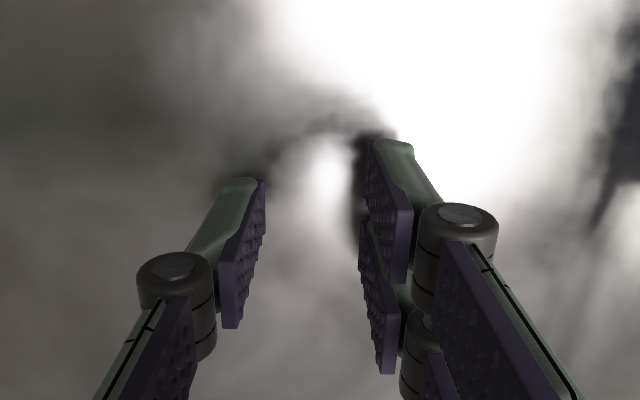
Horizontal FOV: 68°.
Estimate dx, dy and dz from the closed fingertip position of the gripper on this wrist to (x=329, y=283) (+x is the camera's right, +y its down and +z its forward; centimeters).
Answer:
(0.5, 1.9, 3.2)

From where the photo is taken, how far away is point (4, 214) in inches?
5.73

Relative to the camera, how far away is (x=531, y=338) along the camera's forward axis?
6.1cm

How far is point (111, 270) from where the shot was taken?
0.511 feet

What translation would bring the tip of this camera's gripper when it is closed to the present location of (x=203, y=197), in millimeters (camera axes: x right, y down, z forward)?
(-34, -10, 16)

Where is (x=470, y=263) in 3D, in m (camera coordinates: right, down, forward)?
(0.025, 0.010, 0.077)

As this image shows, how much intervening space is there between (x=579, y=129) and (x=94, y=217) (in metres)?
0.15

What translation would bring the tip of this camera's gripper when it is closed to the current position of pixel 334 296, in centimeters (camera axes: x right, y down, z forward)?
(0.7, 2.4, 3.5)

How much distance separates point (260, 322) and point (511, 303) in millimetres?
115

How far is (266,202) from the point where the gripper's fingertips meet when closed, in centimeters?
2.5

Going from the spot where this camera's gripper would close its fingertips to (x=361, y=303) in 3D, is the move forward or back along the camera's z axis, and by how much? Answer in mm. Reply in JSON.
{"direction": "forward", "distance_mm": 37}

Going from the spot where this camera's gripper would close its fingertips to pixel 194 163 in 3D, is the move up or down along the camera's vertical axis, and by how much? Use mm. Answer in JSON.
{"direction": "up", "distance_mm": 21}

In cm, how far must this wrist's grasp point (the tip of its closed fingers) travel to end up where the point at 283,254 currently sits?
3.0

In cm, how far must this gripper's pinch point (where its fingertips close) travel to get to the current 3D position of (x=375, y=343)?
3.3

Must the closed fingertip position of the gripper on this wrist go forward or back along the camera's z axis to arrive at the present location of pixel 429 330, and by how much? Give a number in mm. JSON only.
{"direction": "back", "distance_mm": 31}

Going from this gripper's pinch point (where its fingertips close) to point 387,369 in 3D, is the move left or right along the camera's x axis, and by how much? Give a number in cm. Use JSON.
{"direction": "right", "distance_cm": 1.8}

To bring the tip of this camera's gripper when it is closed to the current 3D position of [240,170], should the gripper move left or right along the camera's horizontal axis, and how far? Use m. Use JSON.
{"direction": "left", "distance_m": 0.022}

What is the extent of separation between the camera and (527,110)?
0.460ft

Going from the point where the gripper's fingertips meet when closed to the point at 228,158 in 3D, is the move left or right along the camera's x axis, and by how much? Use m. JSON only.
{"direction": "left", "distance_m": 0.026}
